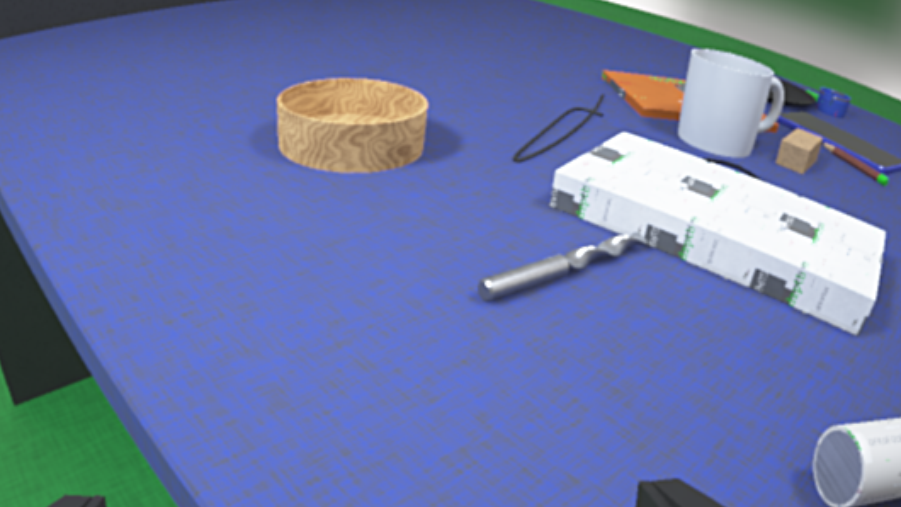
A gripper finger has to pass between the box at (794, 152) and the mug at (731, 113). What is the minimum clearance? approx. 1.9 centimetres
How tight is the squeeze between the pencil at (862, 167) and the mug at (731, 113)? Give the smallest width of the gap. approx. 8.6 centimetres
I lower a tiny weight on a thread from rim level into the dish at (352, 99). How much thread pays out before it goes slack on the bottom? approx. 2.9 centimetres
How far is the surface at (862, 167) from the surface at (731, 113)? approx. 17.0 centimetres
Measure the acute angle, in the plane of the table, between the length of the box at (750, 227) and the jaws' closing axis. approx. 42 deg
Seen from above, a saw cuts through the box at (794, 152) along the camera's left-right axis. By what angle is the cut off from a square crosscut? approx. 37 deg
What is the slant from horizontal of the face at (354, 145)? approx. 89 deg
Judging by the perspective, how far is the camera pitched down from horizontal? approx. 30 deg
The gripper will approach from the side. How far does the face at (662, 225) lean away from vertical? approx. 0 deg
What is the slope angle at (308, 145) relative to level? approx. 88 deg
